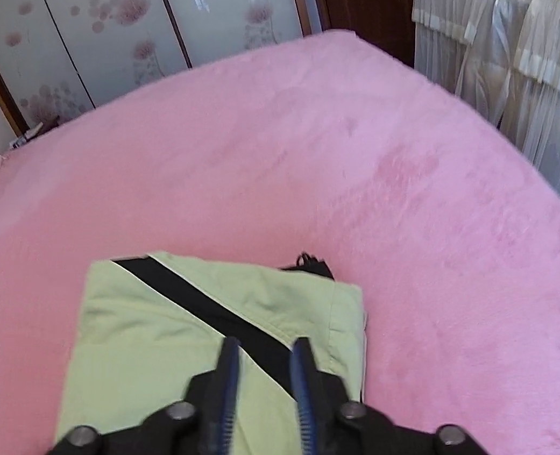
Q1. Does the surface at (540, 333) sit beyond the 10 cm mark from the camera?
A1. Yes.

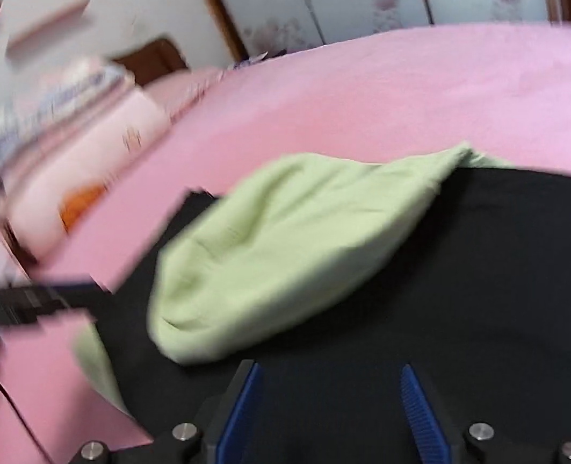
Q2. Does the surface at (75, 414) sit beyond the 15 cm mark from the camera?
A2. Yes.

